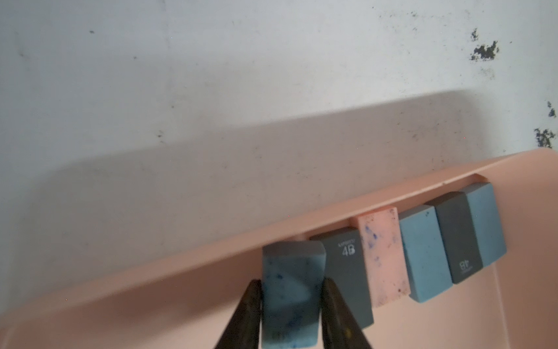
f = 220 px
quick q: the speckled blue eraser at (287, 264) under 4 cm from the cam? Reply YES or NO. NO.
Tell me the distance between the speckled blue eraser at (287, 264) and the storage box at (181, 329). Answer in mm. 56
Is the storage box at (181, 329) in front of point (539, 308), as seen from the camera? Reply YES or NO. YES.
